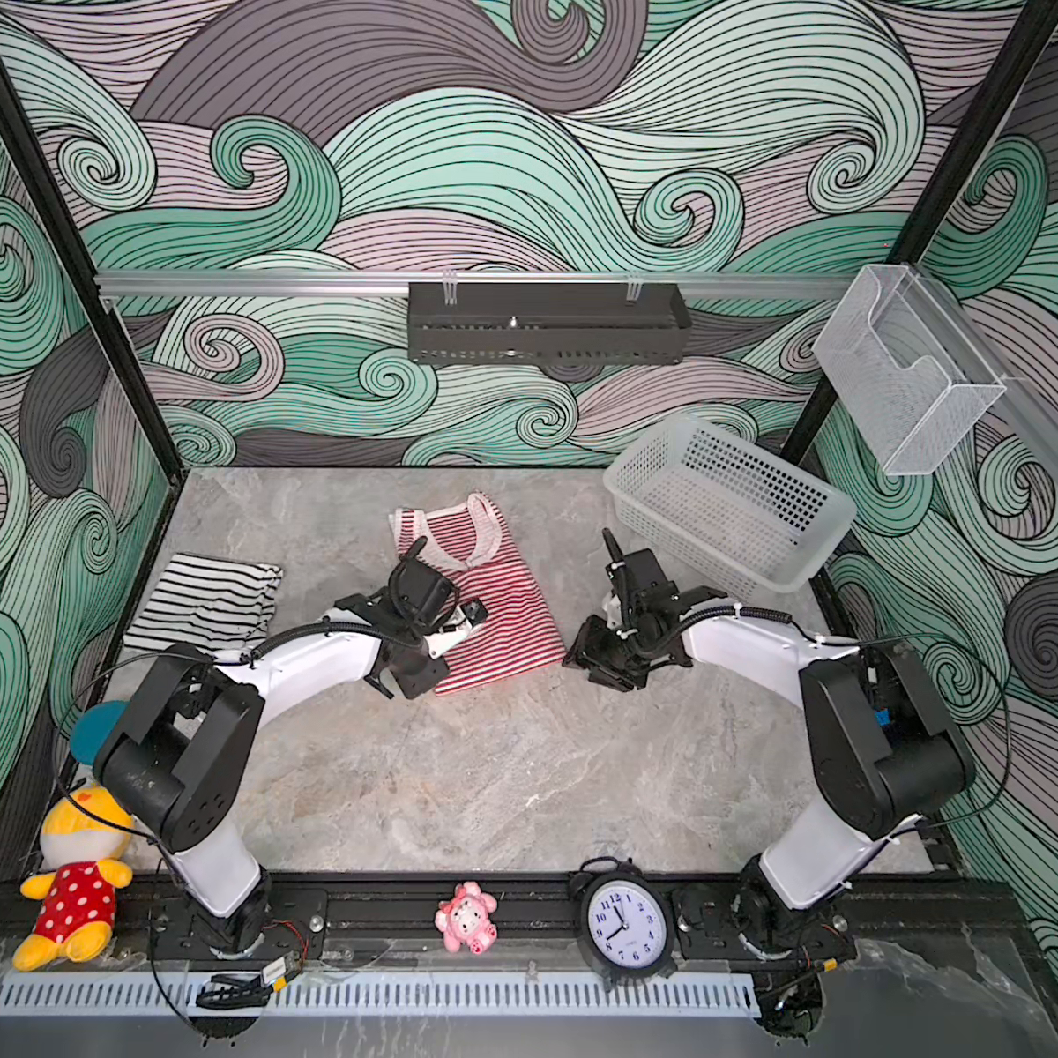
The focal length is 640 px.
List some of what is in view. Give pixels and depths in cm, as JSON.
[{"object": "white plastic laundry basket", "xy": [737, 507], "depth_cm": 116.7}, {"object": "black base rail", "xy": [306, 919], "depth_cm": 74.7}]
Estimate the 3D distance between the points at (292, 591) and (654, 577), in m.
0.590
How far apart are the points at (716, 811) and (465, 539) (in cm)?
55.2
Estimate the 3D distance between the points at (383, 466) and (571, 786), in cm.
67.6
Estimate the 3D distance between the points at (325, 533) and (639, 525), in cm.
54.7
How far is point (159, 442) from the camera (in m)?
1.194
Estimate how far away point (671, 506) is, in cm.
116.7
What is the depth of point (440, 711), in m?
0.926
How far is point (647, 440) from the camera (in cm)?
115.4
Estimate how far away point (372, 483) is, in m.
1.219
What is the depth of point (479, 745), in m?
0.896
